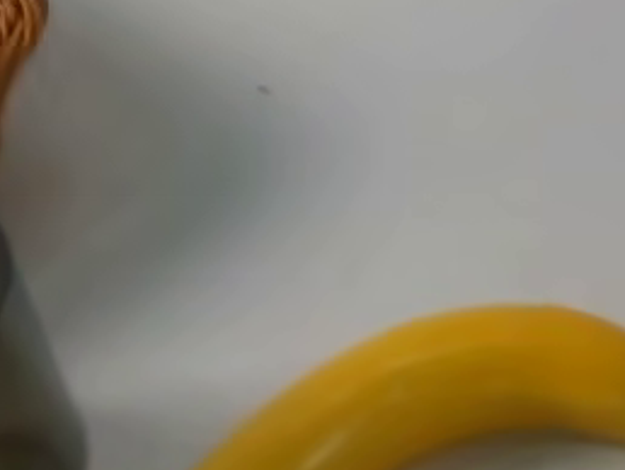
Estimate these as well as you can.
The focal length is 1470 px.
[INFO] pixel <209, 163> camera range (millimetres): 531
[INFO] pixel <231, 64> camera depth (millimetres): 563
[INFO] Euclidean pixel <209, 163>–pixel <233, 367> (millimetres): 91
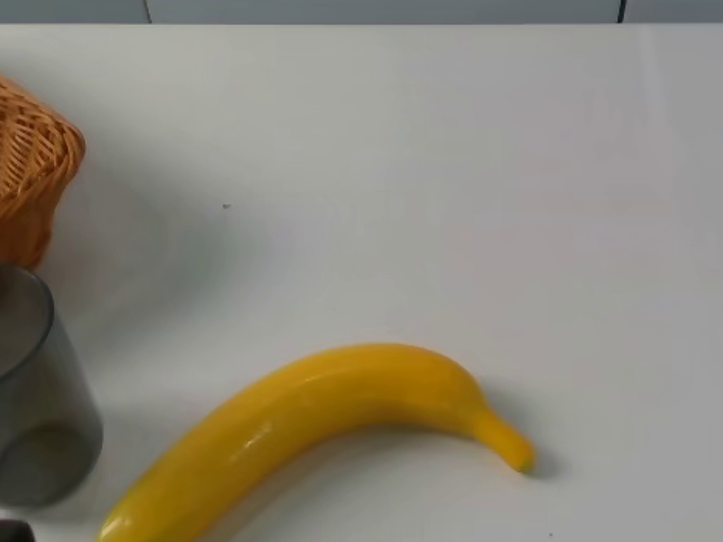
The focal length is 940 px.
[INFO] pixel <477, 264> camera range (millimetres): 515
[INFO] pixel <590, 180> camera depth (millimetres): 559
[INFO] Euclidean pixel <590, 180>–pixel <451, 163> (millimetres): 83
